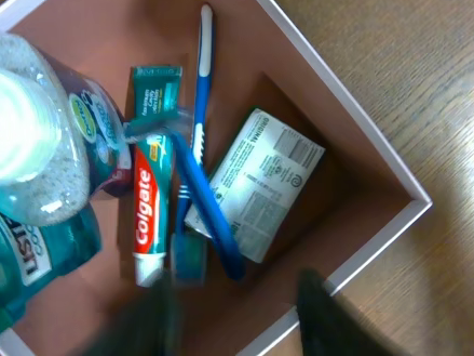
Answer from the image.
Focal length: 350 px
Give me the fingertip distance to the container seen at (131, 5). Measure in cm. Just the number.
Answer: 19.2
Is the toothpaste tube seen at (154, 79) less than 10 cm from where the fingers end? Reply YES or NO.
Answer: NO.
